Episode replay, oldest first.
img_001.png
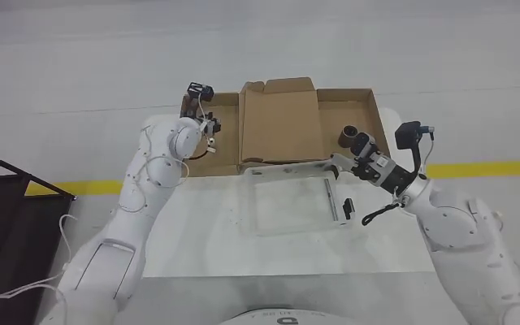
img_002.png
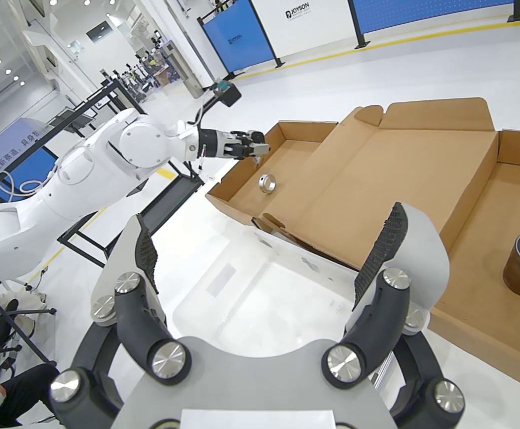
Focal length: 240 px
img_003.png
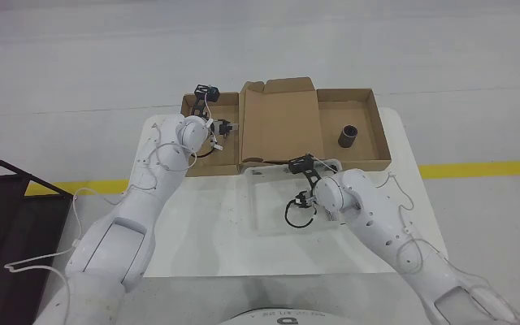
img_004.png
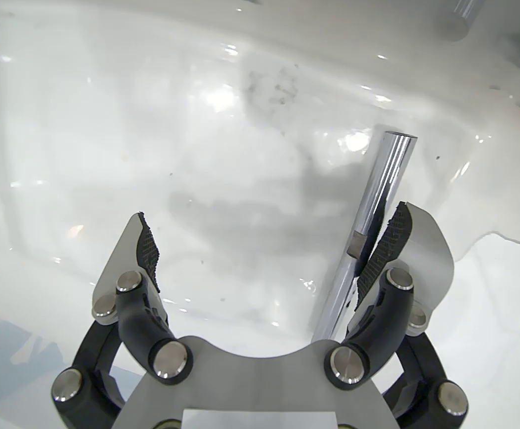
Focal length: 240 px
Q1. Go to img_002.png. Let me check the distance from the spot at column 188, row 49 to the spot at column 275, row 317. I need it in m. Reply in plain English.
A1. approx 4.51 metres

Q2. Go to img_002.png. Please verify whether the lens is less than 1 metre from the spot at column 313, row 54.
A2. no

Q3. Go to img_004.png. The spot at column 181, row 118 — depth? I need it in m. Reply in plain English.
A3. Maybe 0.12 metres.

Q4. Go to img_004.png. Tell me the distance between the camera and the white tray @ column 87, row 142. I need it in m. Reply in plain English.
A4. Somewhere near 0.13 metres.

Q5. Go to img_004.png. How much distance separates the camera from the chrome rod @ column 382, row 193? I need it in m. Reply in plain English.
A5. Roughly 0.12 metres.

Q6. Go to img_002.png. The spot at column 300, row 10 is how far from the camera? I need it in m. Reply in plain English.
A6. It's about 2.74 metres away.

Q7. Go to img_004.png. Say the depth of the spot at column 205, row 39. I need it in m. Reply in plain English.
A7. It's 0.10 metres away.

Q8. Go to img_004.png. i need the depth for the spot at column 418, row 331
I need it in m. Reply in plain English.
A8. Maybe 0.08 metres.

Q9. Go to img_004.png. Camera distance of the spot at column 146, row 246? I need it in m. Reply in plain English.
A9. That's 0.11 metres.

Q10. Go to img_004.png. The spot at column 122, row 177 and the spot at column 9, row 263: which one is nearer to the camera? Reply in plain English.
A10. That would be the spot at column 122, row 177.

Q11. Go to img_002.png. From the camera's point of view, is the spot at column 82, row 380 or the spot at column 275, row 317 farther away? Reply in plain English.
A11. The spot at column 275, row 317, I'd say.

